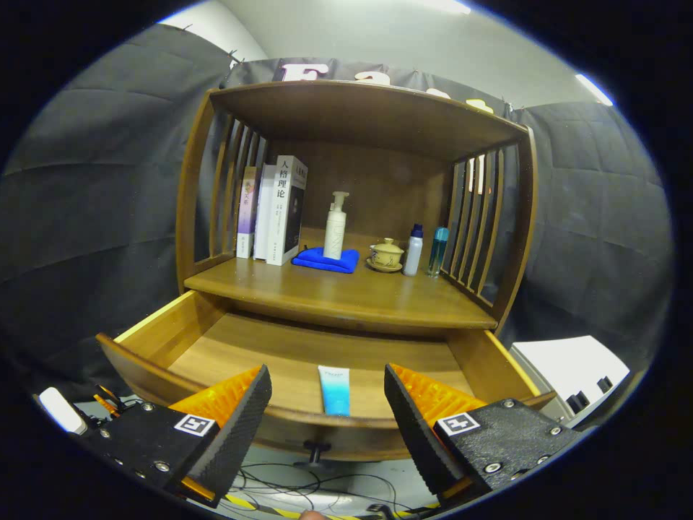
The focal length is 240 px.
- Looking from the camera, how much further away is the tabletop located at (334, 292) than the single blue-and-white tube located at (333, 390)? Measure in inches. Round it. Tell me briefly.
- Looks like 4 inches.
- Find the real distance, not the image one, between the folded blue cloth located at (322, 263) and the single blue-and-white tube located at (333, 390). Measure in inches. Round it. Tell me briefly.
- My estimate is 12 inches.
- Based on this photo, what's the distance between the white pump bottle located at (336, 225) and the small lidded cup located at (386, 254)? Measure in inches. Round it. Tell me briefly.
- Around 5 inches.
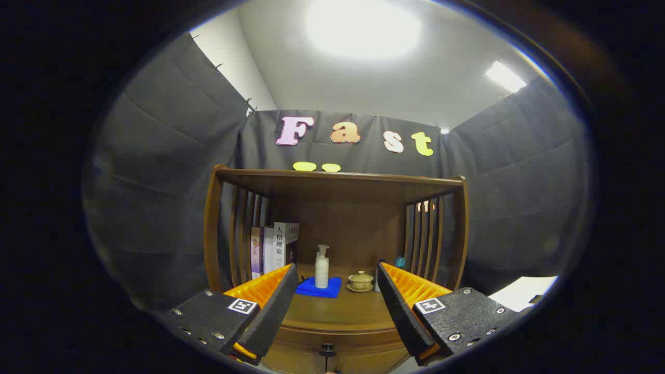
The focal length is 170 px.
- Looking from the camera, how much further away is the spot at pixel (235, 158) than the spot at pixel (358, 281)? Measure in inches. Round it. Tell me briefly.
- Looks like 27 inches.
- Find the real distance, not the image one, between the spot at pixel (363, 102) and the spot at pixel (459, 179). Measure in inches. Round it. Tell me briefly.
- My estimate is 99 inches.
- Based on this photo, what's the distance between the spot at pixel (358, 281) and the spot at pixel (235, 158)? Measure in inches. Round it. Tell me briefly.
- Around 50 inches.
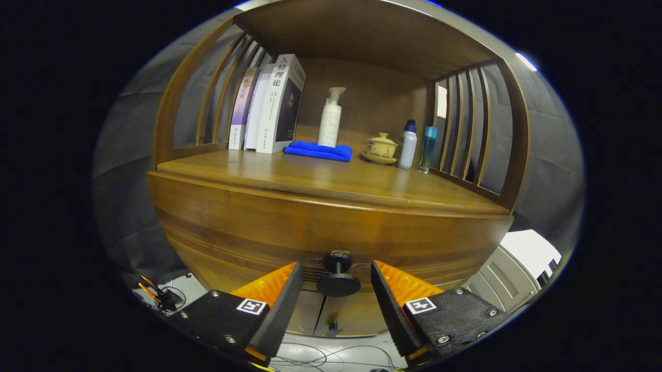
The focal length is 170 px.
- Looking from the camera, how much further away is the spot at pixel (340, 92) than the drawer located at (331, 232)? Measure in inches. Round it. Tell me briefly.
- Looks like 7 inches.
- Find the real distance, not the image one, between the spot at pixel (387, 174) and the drawer located at (331, 232). Measure in inches. Round it. Tell me briefly.
- My estimate is 6 inches.
- Based on this photo, what's the distance between the spot at pixel (469, 193) and the spot at pixel (281, 273)? Measure in inches. Round it. Tell me briefly.
- Around 12 inches.
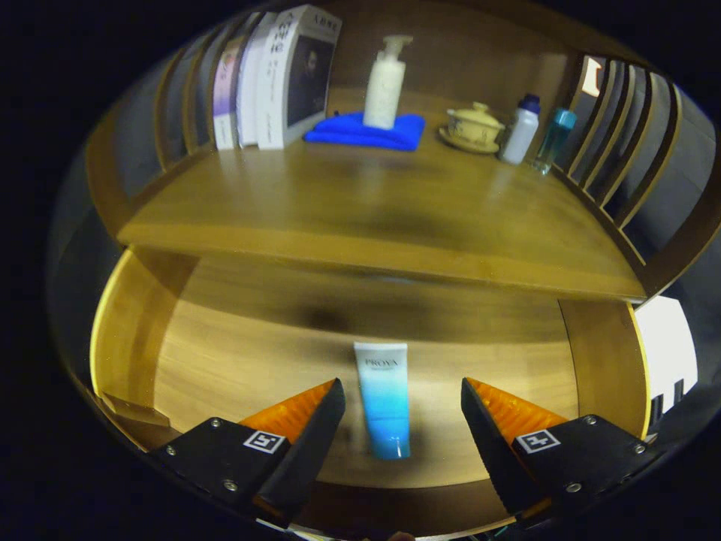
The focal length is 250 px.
- Looking from the camera, how much further away is the slim teal bottle located at (554, 140) than the spot at pixel (257, 399)? Measure in inches. Round it. Tell me briefly.
- Looks like 2 inches.
- Find the real distance, not the image one, between the lidded cup located at (473, 123) and the countertop located at (381, 218). Measure in inches. Round it. Tell me briefly.
- My estimate is 9 inches.
- Based on this photo, what's the distance between the folded blue cloth located at (366, 132) and the slim teal bottle located at (554, 140)? Measure in inches. Round it. Tell me briefly.
- Around 11 inches.
